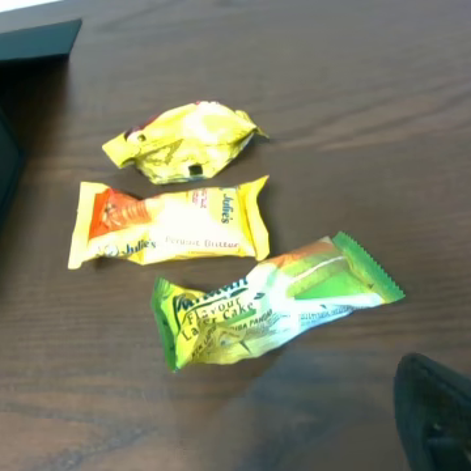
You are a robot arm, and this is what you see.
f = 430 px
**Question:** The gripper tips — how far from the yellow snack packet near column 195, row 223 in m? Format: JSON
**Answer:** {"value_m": 0.163}

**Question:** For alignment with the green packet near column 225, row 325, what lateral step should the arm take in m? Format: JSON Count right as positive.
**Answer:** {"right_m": 0.020}

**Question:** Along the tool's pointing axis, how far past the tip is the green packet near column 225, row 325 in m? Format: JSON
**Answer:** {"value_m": 0.095}

